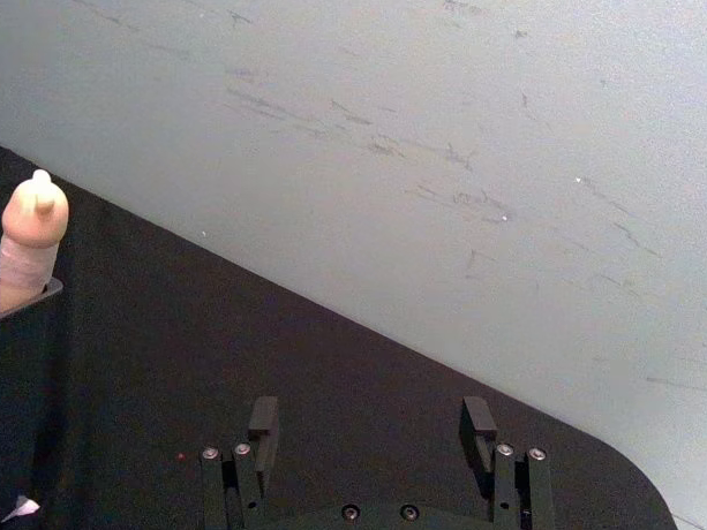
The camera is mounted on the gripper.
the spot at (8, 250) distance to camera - 141 mm
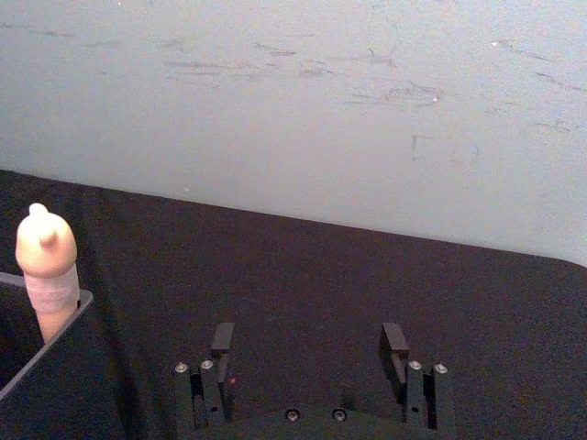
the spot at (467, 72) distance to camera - 324 mm
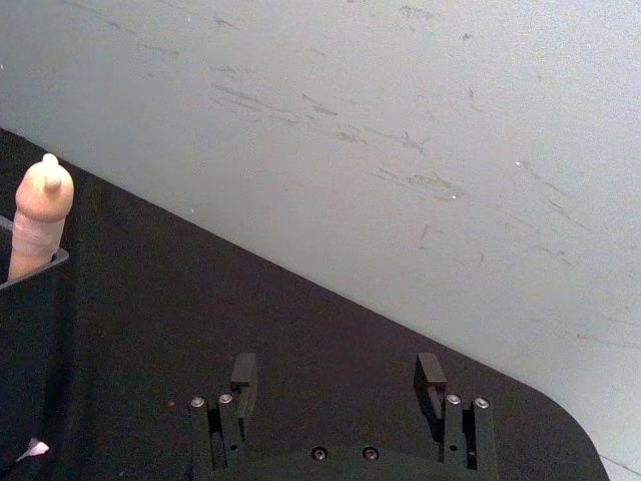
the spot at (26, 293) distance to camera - 148 mm
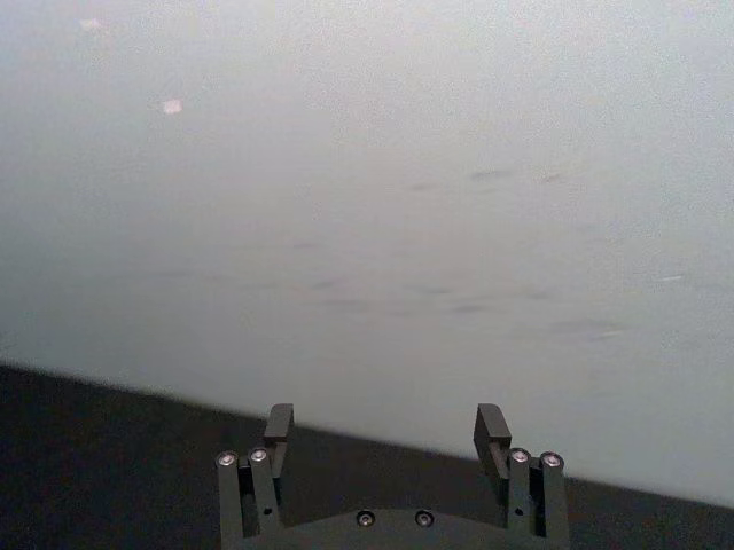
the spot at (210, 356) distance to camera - 549 mm
